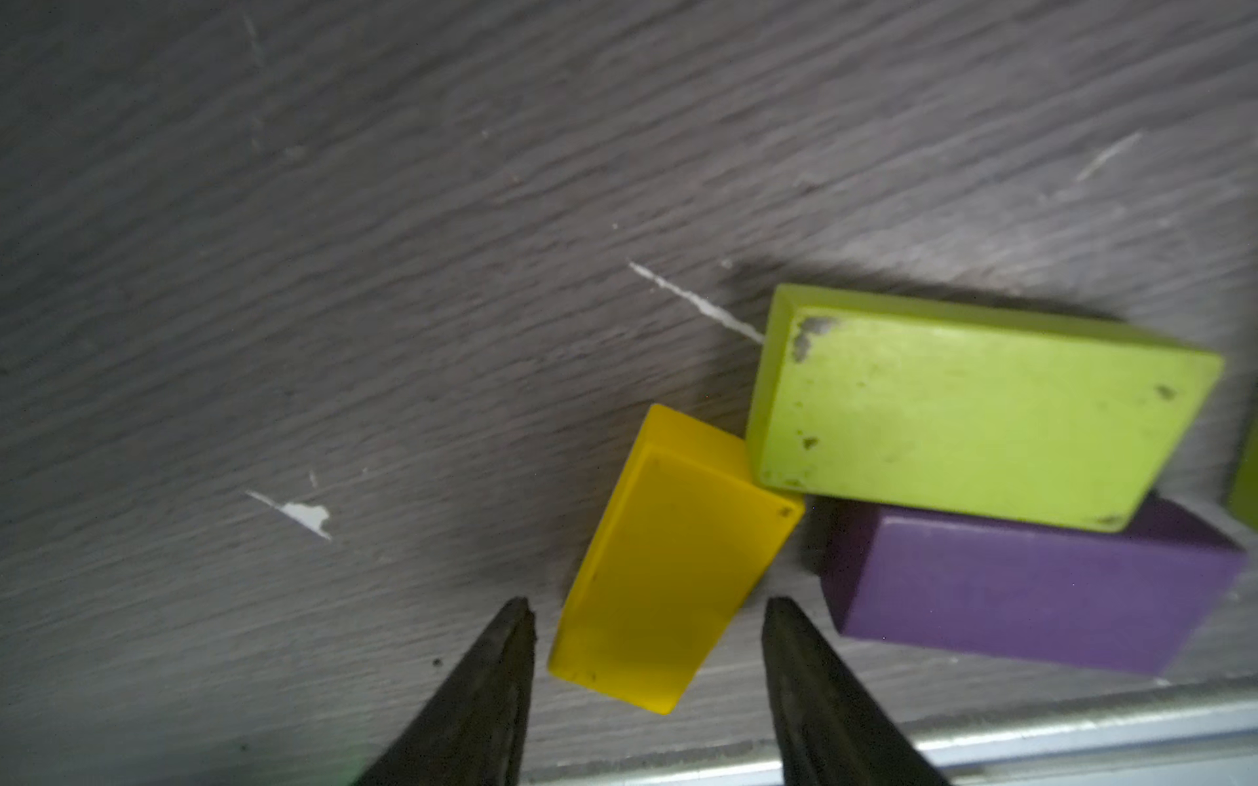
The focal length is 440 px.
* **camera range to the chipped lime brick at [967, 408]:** 0.065 m
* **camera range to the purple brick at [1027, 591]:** 0.077 m
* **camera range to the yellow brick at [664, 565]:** 0.081 m
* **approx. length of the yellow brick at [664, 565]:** 0.060 m
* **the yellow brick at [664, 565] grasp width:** 0.031 m
